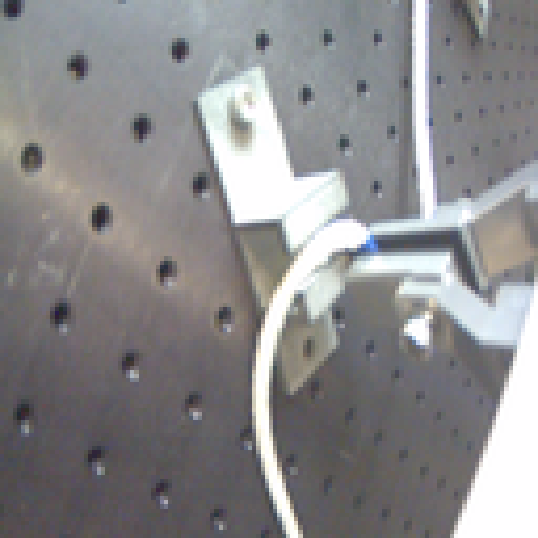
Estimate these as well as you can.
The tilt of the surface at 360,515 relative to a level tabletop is 0 deg.
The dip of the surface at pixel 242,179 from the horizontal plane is 2 deg.
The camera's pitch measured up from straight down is 37 deg.
